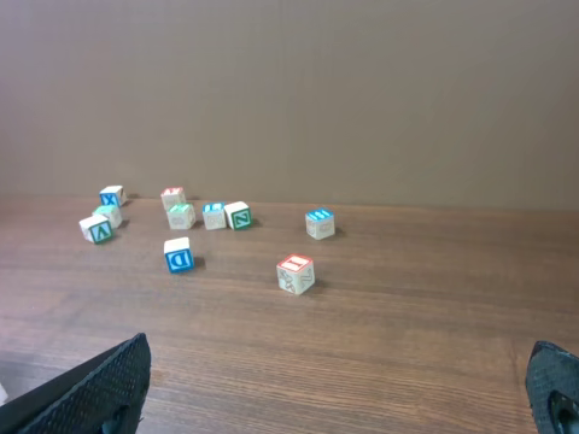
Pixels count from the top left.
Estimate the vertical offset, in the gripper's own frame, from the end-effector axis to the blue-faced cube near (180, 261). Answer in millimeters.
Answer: Move 180 mm down.
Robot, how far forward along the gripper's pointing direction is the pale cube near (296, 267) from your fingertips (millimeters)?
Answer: Estimated 294 mm.
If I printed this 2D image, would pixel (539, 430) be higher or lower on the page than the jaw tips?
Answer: In the 2D image, pixel (539, 430) appears lower than the jaw tips.
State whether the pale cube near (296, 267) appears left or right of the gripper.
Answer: The pale cube near (296, 267)? left.
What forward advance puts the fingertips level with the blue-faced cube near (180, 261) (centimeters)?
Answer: The blue-faced cube near (180, 261) is 34.3 cm ahead.
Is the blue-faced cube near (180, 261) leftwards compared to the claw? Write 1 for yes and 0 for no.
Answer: 1
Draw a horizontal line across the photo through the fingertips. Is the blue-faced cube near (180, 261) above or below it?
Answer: In the photo, the blue-faced cube near (180, 261) is above the fingertips.
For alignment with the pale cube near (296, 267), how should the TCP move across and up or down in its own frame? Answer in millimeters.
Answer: The gripper should go 49 mm left and 157 mm down.
